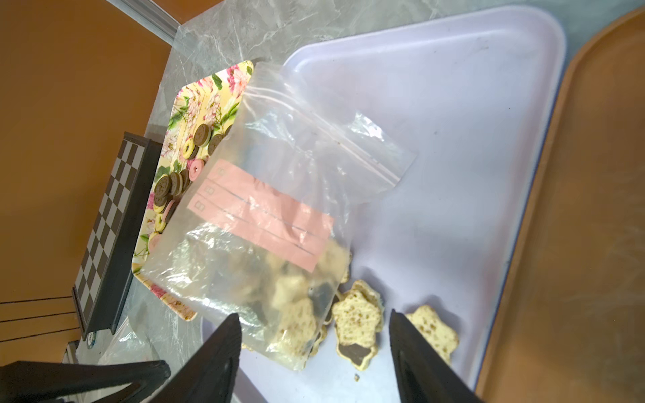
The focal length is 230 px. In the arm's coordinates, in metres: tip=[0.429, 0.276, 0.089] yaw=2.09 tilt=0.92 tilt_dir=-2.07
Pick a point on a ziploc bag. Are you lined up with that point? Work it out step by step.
Ziploc bag: at (252, 254)
Spot straight below the gripper: (369, 306)
Error right in the image ≈ -0.055 m
Error up in the image ≈ 0.029 m
Image right, in the arm's axes = (cos(yaw), sin(yaw)) = (cos(2.09), sin(2.09)) = (-0.496, 0.868)
Image up, in the arm's axes = (-sin(yaw), cos(yaw)) = (-0.868, -0.496)
Move = error right · image right + error up · image up = -0.055 · (-0.496, 0.868) + 0.029 · (-0.868, -0.496) = (0.002, -0.062) m
Target = tip + move = (0.429, 0.276) + (0.002, -0.062) = (0.431, 0.214) m
Length of the move = √(0.002² + (-0.062)²) = 0.062 m
Lined up (within 0.02 m)? 0.062 ≥ 0.02, so no
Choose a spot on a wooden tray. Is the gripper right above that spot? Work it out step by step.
Wooden tray: at (565, 351)
Spot straight below the gripper: (369, 306)
Error right in the image ≈ 0.087 m
Error up in the image ≈ -0.011 m
Image right, in the arm's axes = (cos(yaw), sin(yaw)) = (cos(2.09), sin(2.09)) = (-0.496, 0.868)
Image up, in the arm's axes = (-sin(yaw), cos(yaw)) = (-0.868, -0.496)
Move = error right · image right + error up · image up = 0.087 · (-0.496, 0.868) + (-0.011) · (-0.868, -0.496) = (-0.034, 0.081) m
Target = tip + move = (0.429, 0.276) + (-0.034, 0.081) = (0.395, 0.357) m
Length of the move = √((-0.034)² + 0.081²) = 0.088 m
Lined up (within 0.02 m)? 0.088 ≥ 0.02, so no
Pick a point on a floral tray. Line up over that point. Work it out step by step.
Floral tray: at (207, 101)
Spot straight below the gripper: (369, 306)
Error right in the image ≈ -0.252 m
Error up in the image ≈ 0.251 m
Image right, in the arm's axes = (cos(yaw), sin(yaw)) = (cos(2.09), sin(2.09)) = (-0.496, 0.868)
Image up, in the arm's axes = (-sin(yaw), cos(yaw)) = (-0.868, -0.496)
Move = error right · image right + error up · image up = -0.252 · (-0.496, 0.868) + 0.251 · (-0.868, -0.496) = (-0.093, -0.343) m
Target = tip + move = (0.429, 0.276) + (-0.093, -0.343) = (0.336, -0.067) m
Length of the move = √((-0.093)² + (-0.343)²) = 0.355 m
Lined up before the move (within 0.02 m)? 0.355 ≥ 0.02, so no
